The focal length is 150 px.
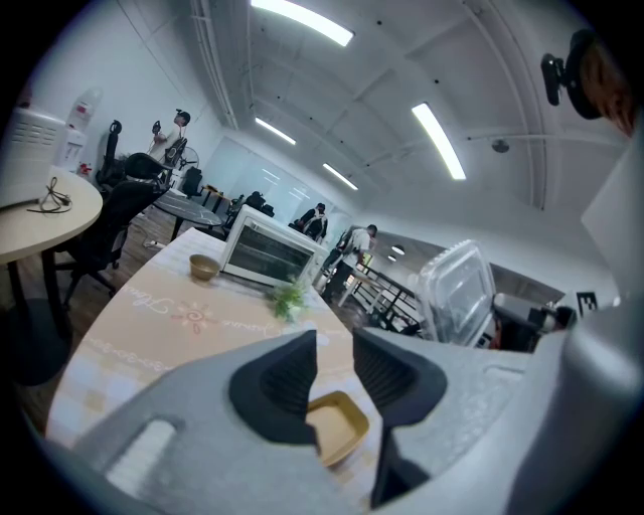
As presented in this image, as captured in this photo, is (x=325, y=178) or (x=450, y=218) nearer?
(x=450, y=218)

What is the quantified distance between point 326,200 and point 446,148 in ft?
13.072

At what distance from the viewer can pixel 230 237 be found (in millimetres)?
501

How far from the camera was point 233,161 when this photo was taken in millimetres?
3696

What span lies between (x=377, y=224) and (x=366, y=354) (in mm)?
4750

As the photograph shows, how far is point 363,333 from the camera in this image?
9.3 centimetres

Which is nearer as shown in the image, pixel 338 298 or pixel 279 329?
pixel 279 329

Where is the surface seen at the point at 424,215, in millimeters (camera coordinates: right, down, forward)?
(2308, -943, 3256)

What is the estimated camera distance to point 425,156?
2574 millimetres

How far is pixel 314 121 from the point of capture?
129.78 inches

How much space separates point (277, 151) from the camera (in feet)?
13.164

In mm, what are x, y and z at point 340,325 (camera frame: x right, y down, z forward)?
(58, 337, 681)

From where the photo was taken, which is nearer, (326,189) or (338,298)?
(338,298)

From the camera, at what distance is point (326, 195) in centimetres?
496.1

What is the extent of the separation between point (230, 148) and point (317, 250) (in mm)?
5129

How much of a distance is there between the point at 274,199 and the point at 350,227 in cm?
287.9

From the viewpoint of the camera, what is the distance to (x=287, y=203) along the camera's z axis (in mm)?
4615

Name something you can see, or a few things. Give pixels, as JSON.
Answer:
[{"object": "clear plastic lid", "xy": [460, 292]}, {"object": "tray", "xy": [337, 425]}]
